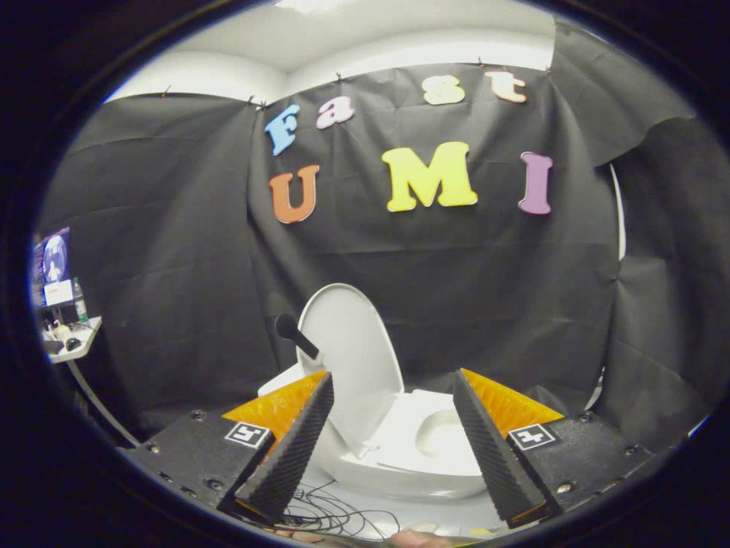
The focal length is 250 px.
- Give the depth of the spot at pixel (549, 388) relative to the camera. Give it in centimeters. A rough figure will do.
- roughly 88 cm
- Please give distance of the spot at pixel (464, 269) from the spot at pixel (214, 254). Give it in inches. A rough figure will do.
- roughly 54 in
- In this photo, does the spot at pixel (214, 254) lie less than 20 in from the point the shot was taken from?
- nope
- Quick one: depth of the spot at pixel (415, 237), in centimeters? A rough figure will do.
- roughly 109 cm
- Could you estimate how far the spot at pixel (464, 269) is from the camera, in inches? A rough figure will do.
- roughly 41 in
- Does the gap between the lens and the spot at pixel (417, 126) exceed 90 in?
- nope
